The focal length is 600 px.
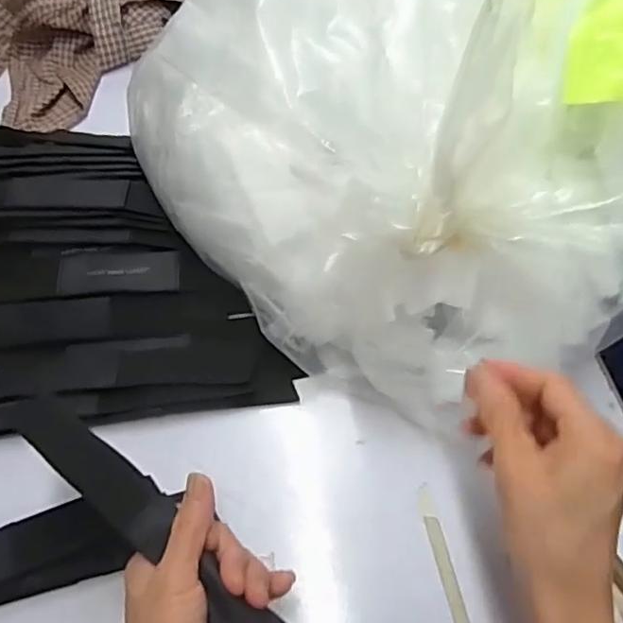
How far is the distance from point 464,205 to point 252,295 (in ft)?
0.558

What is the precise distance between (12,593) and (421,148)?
392mm

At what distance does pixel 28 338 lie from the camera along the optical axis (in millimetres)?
487

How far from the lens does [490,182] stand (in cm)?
39.9

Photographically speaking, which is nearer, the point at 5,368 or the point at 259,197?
the point at 259,197

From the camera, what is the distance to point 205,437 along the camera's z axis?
1.505 feet

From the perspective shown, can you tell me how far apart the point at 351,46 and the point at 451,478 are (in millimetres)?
308

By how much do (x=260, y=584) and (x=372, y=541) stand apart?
0.117 m

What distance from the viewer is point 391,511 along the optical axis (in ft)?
1.464

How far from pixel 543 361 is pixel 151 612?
0.291 m

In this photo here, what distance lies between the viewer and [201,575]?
0.350m

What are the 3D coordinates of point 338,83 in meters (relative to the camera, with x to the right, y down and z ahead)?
(0.016, -0.153, 0.385)

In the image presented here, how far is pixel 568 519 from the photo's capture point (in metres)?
0.296

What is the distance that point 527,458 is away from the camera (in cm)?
31.1

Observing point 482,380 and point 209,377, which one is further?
point 209,377

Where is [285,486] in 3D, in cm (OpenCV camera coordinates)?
(-2.2, 12.5, 45.7)

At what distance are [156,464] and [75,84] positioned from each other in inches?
18.15

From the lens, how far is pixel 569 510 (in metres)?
0.297

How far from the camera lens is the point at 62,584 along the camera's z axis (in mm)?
416

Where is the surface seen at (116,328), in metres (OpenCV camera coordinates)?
(-0.167, 0.011, 0.500)

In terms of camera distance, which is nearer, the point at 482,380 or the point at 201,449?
the point at 482,380

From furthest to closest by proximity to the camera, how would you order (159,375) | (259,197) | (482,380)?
(159,375), (259,197), (482,380)

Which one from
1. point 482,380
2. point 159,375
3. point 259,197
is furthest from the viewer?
point 159,375
